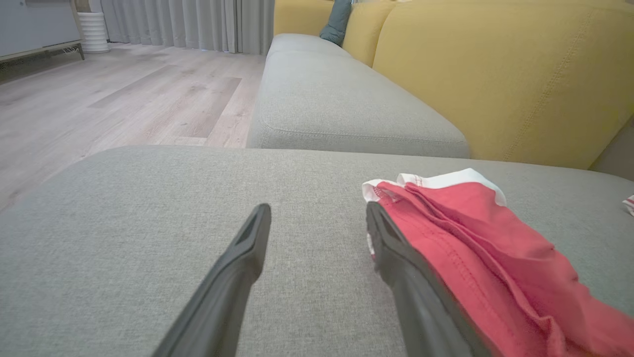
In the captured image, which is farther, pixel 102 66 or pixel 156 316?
pixel 102 66

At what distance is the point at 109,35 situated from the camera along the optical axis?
293.4 centimetres

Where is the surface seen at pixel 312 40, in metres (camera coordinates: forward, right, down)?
(1.923, -0.038, -1.193)

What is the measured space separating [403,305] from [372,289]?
121 millimetres

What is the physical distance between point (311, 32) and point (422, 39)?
179.2 cm

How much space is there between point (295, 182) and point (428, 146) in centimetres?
42.2

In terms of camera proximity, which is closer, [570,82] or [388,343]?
[388,343]

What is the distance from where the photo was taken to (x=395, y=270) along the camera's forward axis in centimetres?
7.8

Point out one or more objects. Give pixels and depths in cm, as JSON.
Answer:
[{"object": "garment", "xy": [475, 248], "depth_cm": 15.4}]

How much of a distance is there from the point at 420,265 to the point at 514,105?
0.675 m

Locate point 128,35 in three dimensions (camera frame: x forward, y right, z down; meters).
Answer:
(2.967, -2.421, -1.961)

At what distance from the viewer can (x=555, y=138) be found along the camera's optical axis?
536mm

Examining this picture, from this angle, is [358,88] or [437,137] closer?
[437,137]

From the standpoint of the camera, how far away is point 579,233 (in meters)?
0.261

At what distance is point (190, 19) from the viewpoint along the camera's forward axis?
295.2 cm

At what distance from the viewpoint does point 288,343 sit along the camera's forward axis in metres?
0.149

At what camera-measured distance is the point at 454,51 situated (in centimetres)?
75.1

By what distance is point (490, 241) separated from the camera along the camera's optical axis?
15.1 cm
